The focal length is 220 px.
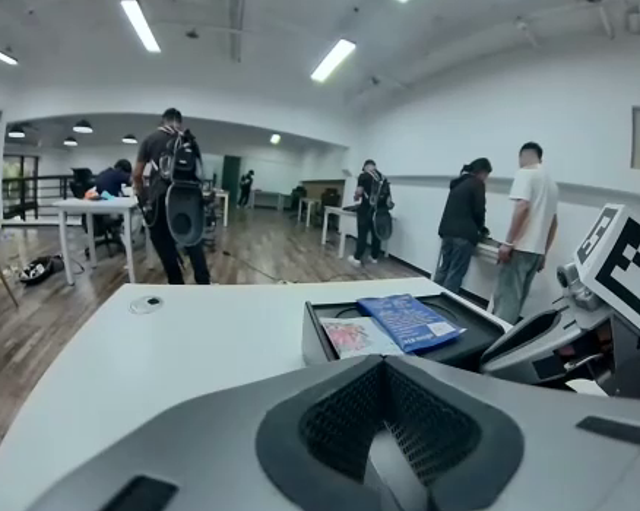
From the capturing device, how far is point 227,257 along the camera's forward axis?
9.720 feet

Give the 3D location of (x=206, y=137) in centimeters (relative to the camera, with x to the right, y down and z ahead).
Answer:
(-271.8, -262.7, 472.9)

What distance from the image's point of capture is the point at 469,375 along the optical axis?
2.73 inches

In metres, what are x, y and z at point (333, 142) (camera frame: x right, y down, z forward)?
(0.217, -2.460, 4.524)

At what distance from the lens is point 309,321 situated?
258mm

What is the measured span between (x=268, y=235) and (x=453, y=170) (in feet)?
11.065

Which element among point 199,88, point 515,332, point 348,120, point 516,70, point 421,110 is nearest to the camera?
point 515,332

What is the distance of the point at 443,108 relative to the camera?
2.416m

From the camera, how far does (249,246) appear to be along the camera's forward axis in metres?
3.572

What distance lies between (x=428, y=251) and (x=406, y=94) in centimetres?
275.5

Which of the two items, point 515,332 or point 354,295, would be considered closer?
point 515,332

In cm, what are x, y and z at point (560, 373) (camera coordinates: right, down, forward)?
(17.6, 9.7, 9.4)

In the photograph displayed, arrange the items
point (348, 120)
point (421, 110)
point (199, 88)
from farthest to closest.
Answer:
1. point (348, 120)
2. point (199, 88)
3. point (421, 110)

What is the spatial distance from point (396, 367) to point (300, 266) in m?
2.866

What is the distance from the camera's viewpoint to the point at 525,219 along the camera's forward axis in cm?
101.4

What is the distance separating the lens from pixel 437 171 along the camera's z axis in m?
2.632

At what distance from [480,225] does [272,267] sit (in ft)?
7.684

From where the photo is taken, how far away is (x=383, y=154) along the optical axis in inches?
147.14

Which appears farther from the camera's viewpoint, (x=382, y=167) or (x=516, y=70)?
(x=382, y=167)

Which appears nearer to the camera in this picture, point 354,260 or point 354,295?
point 354,295

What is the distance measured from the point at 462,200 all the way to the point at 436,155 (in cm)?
147.8

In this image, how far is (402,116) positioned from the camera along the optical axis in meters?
3.204

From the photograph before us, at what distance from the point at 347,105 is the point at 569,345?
5.303 metres
